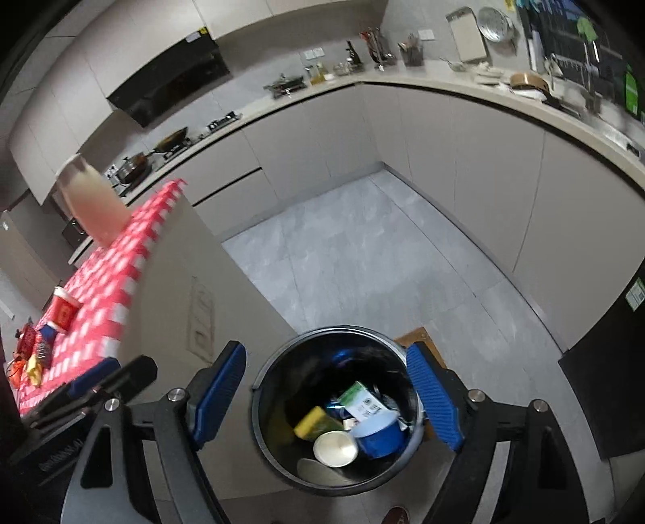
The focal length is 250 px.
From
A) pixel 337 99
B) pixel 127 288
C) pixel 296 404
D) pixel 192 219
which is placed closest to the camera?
pixel 127 288

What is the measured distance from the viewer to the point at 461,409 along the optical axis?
6.5 centimetres

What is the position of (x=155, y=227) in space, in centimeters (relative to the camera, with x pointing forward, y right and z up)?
(39.9, -33.5, 10.0)

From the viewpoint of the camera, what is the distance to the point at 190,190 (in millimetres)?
1516

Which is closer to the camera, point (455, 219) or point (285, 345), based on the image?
point (285, 345)

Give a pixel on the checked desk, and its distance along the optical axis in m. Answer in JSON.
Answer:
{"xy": [116, 273], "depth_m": 0.302}

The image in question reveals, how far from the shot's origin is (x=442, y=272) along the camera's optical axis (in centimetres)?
111.3

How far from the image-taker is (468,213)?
1033mm

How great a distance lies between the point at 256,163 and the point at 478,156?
1376mm

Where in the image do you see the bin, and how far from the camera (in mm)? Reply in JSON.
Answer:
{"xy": [266, 387], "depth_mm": 340}

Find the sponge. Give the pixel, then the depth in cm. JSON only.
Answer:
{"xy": [310, 421], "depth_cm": 37.3}

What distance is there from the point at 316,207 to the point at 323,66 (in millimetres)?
1253

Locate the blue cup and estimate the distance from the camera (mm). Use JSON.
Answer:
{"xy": [378, 437], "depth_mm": 315}

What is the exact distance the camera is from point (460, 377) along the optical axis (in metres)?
0.790

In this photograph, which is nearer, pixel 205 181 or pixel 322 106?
pixel 322 106

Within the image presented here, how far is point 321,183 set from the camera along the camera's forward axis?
1.799 meters

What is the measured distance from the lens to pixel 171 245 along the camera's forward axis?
0.447m

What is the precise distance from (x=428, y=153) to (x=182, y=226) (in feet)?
3.841

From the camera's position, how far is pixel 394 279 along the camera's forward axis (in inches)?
46.61

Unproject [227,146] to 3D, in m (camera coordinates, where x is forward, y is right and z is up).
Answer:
(1.394, -0.650, 0.875)

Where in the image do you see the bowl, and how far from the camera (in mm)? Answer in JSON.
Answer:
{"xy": [335, 448], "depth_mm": 349}

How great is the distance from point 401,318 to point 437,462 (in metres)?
0.632
